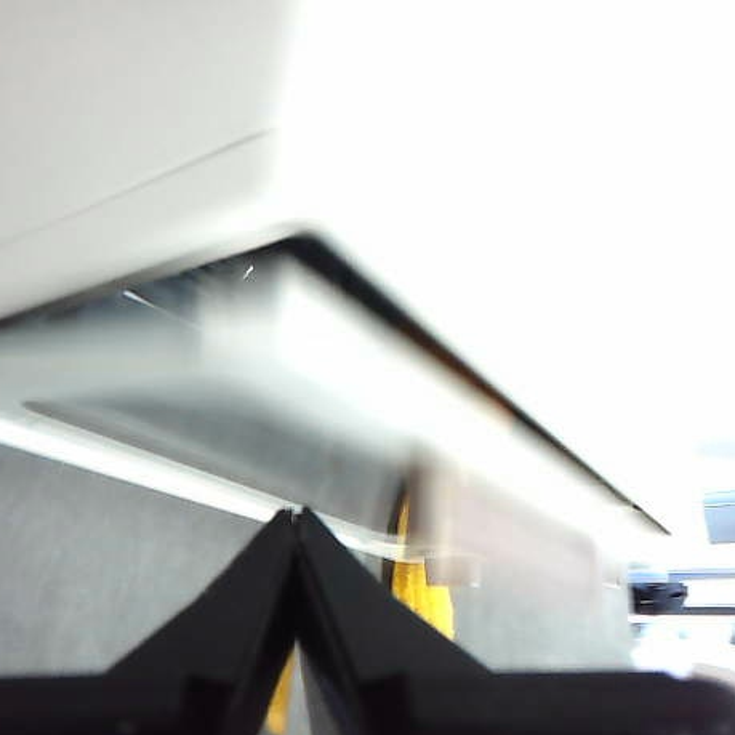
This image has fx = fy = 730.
Is the oven located at 92,144 less than 0.057 meters from where the fingers end? Answer: no
